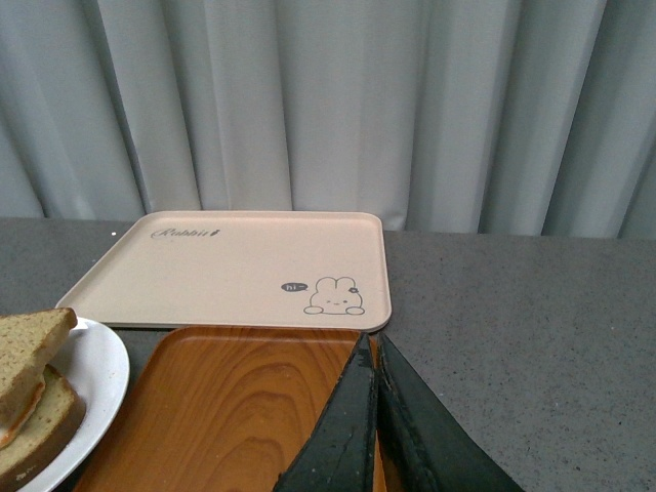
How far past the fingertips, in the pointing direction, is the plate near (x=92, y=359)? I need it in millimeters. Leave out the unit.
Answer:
197
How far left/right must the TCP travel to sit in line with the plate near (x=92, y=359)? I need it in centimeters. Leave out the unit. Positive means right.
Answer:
-22.6
